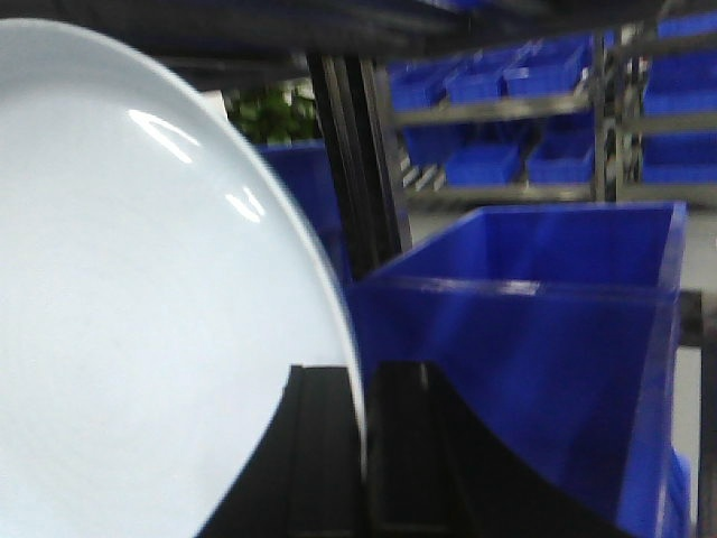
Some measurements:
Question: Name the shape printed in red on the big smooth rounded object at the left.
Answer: Nothing red is printed on it; it's plain white.

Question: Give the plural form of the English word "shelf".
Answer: Shelves

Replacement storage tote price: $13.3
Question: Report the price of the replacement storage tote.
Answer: The replacement storage tote costs $13.3.

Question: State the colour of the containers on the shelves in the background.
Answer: Blue

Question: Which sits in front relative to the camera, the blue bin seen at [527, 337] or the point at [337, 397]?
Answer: point at [337, 397]

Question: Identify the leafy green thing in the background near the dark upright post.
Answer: It looks like a plant with green leaves.

